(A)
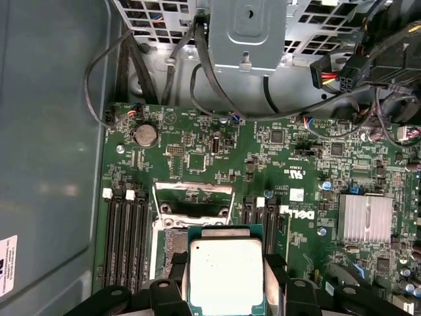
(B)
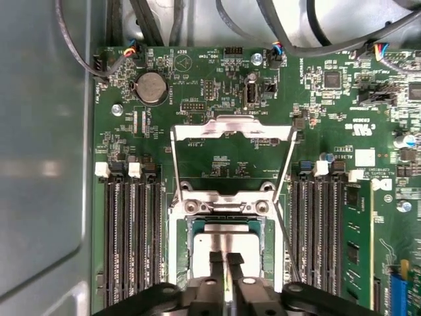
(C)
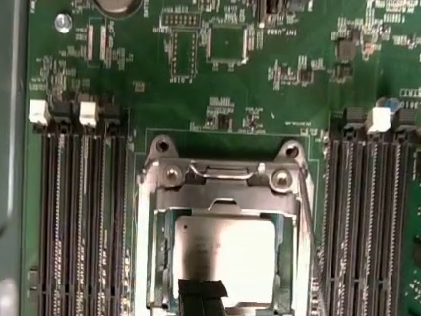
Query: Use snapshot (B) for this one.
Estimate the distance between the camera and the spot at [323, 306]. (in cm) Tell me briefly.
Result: About 9.2 cm.
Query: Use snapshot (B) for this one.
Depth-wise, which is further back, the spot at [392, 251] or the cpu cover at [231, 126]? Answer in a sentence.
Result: The spot at [392, 251] is further.
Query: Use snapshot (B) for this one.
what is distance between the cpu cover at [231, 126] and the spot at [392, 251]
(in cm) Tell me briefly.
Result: Estimated: 14.8 cm.
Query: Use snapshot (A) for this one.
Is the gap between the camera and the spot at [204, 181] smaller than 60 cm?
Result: yes
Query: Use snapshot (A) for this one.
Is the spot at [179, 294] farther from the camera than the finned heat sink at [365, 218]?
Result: no
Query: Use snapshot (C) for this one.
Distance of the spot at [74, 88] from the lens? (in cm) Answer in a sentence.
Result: It's roughly 16.8 cm from the lens.
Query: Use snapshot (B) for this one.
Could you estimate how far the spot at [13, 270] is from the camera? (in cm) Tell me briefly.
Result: About 10.9 cm.
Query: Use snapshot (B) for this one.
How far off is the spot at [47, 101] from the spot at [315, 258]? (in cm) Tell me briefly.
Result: Roughly 18.5 cm.
